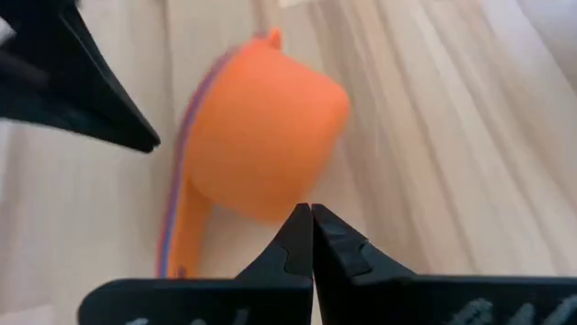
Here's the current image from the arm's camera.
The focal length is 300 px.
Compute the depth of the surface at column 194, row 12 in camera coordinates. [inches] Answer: About 9.8 inches from the camera.
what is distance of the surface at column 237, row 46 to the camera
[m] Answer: Around 0.230 meters.
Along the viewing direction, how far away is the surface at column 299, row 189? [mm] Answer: Roughly 125 millimeters from the viewpoint.
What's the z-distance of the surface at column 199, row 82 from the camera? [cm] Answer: The camera is 22.4 centimeters from the surface at column 199, row 82.
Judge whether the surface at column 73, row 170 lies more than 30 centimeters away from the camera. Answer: Nope
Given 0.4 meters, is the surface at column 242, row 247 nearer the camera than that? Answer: Yep
